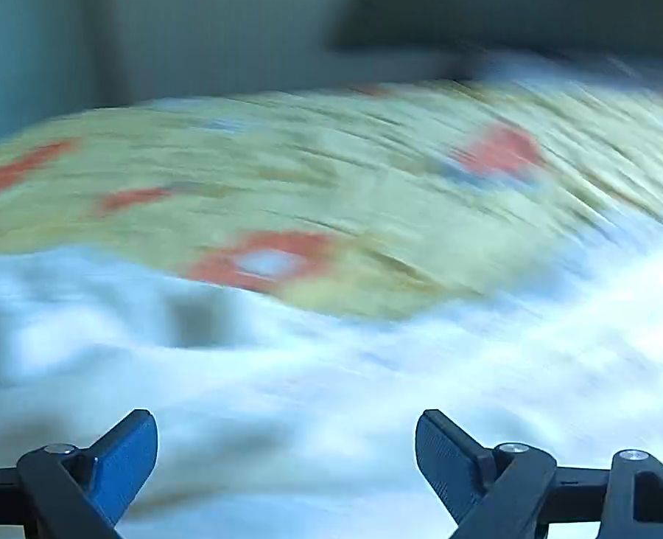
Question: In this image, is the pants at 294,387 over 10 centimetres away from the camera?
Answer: yes

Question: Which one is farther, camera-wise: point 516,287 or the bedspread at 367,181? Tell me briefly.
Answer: Probably the bedspread at 367,181.

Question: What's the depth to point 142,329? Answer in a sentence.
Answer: The camera is 29.0 centimetres from point 142,329.

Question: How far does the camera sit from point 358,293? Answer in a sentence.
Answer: That's 32.9 centimetres.

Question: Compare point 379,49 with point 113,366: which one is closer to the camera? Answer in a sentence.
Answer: The nearer one is point 113,366.

